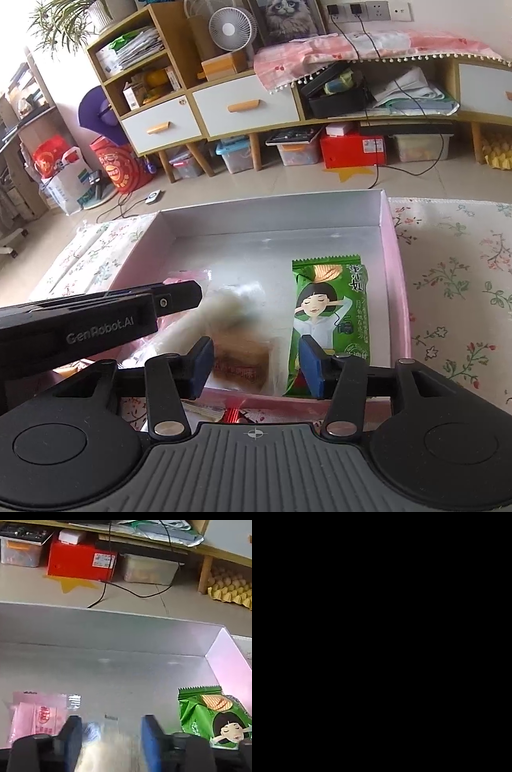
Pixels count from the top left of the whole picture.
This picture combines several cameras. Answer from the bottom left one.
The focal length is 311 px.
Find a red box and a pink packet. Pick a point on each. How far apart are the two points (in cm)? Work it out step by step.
Red box: pixel (81, 560), depth ≈ 101.5 cm
Pink packet: pixel (35, 720), depth ≈ 19.3 cm
Offset across the image ≈ 35.5 cm
Depth offset = 101.5 - 19.3 = 82.2 cm
Straight-line distance = sqrt(offset across the image^2 + depth offset^2) = sqrt(35.5^2 + 82.2^2) = 89.5 cm
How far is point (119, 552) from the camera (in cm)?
102.7
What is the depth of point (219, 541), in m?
1.009
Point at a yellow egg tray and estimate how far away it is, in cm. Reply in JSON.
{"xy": [237, 591], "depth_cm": 123.0}
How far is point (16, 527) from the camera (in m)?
0.946
